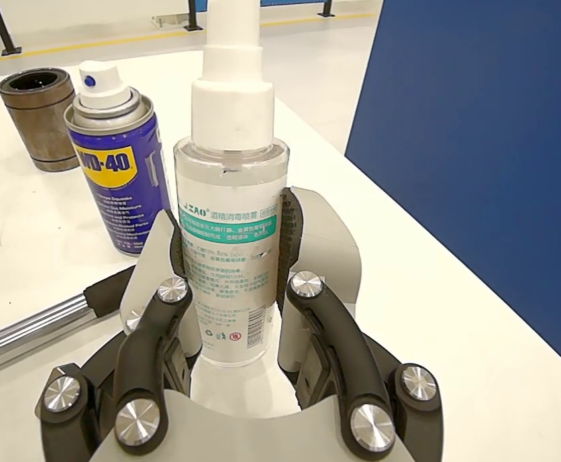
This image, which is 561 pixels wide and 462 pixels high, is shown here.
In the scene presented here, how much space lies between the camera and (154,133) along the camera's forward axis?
0.17 meters

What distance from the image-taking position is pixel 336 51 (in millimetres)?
2318

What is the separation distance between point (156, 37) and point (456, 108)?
2477 millimetres

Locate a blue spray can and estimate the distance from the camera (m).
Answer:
(114, 162), 0.158 m

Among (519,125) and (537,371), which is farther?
(519,125)

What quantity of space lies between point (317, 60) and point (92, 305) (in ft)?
7.79

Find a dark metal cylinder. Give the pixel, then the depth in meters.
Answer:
(37,119), 0.229 meters

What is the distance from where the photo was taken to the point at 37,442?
0.14 metres

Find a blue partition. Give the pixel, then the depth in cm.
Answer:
(527, 162), 43.9 cm

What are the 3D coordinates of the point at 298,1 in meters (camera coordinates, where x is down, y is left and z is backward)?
(-2.057, -0.143, -2.731)

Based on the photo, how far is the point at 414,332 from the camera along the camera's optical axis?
191 millimetres

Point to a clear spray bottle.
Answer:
(229, 178)

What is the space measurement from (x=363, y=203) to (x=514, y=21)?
0.36 m

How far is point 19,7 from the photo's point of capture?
73.66 inches

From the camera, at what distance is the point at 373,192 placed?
0.27 m

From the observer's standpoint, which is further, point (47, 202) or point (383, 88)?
point (383, 88)

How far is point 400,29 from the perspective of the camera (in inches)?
20.71

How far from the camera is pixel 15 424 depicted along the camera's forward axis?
5.63 inches

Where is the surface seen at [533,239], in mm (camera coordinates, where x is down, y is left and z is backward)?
(15, -370, -471)

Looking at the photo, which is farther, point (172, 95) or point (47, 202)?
point (172, 95)

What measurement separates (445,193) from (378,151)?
170 mm
